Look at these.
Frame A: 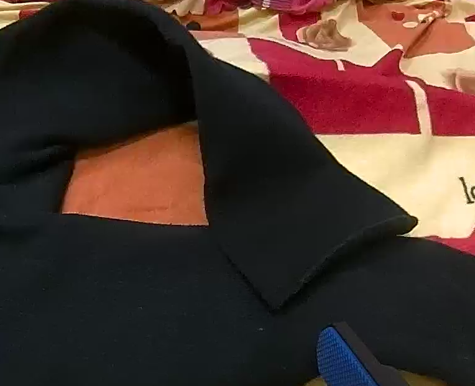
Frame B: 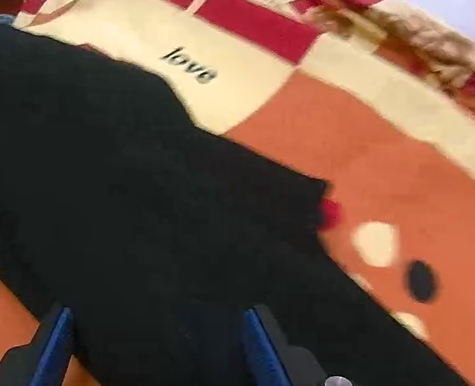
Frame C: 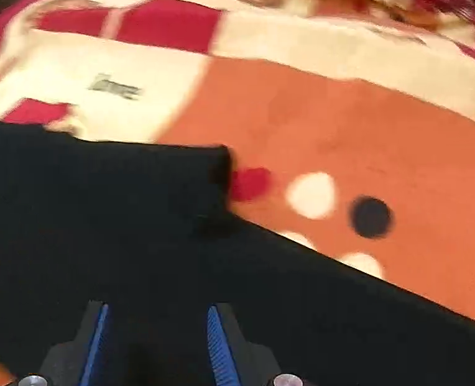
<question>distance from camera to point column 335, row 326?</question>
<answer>16.1 centimeters</answer>
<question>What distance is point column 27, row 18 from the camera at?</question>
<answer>58.8 centimeters</answer>
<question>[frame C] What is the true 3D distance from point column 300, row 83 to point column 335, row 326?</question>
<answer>19.8 centimeters</answer>
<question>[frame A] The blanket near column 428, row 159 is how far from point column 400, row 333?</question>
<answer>16.7 centimeters</answer>
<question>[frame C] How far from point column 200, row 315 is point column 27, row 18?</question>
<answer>68.4 centimeters</answer>
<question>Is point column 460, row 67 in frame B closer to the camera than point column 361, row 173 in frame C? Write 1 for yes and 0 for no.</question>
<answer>0</answer>
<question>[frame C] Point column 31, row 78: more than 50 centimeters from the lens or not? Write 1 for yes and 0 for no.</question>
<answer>0</answer>
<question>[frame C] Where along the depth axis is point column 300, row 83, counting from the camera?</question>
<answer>29.6 centimeters</answer>
